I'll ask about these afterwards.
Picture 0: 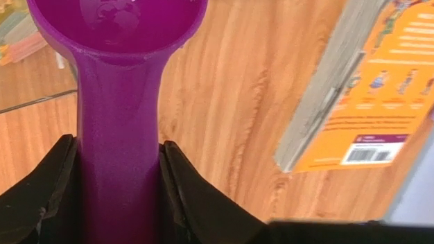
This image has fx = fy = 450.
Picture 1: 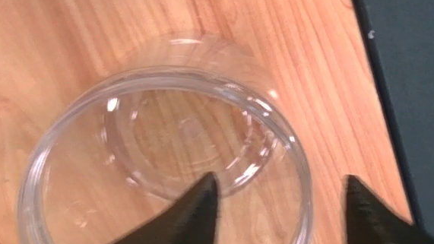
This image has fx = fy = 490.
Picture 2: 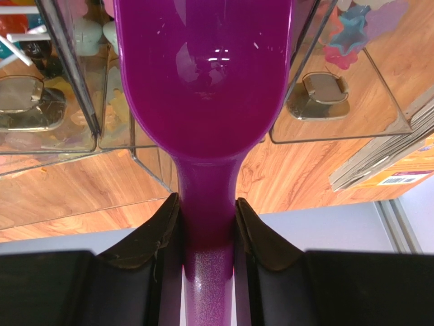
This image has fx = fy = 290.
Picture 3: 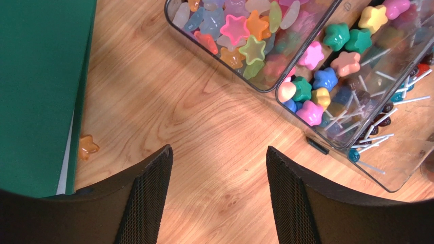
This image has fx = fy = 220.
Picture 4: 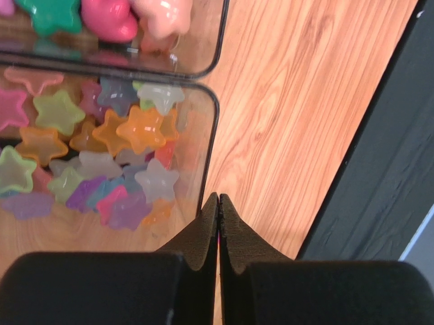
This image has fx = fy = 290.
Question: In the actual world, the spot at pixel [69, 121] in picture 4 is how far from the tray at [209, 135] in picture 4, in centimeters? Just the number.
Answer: 7.4

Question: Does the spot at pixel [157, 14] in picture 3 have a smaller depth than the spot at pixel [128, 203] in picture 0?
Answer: No

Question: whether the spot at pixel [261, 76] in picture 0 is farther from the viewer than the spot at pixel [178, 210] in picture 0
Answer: Yes

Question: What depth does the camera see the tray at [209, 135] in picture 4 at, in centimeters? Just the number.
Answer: 17.3

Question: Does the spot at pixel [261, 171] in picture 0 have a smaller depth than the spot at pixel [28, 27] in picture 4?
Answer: No

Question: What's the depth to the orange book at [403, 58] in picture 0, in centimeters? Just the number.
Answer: 38.8

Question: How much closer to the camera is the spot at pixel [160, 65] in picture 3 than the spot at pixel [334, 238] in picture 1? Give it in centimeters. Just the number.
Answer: 7.7

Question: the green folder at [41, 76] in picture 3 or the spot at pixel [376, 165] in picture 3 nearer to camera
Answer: green folder at [41, 76] in picture 3

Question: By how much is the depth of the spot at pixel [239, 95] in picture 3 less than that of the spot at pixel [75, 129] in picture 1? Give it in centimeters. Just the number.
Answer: 4.0

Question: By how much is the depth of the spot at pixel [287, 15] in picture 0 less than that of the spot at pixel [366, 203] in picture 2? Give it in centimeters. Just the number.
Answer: 22.5

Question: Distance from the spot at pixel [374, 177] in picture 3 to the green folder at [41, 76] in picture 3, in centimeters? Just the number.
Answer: 34.1

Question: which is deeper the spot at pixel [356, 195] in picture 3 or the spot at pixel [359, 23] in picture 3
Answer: spot at pixel [359, 23] in picture 3

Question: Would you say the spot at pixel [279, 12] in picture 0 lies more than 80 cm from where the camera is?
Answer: No

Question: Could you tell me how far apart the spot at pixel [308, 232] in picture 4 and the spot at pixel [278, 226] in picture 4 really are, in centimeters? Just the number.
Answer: 3.2

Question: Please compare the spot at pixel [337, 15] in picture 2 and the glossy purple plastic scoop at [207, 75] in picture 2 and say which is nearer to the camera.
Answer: glossy purple plastic scoop at [207, 75] in picture 2

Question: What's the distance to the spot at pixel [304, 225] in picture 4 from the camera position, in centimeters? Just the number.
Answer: 23.1

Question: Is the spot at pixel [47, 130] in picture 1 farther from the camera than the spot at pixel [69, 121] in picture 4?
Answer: Yes

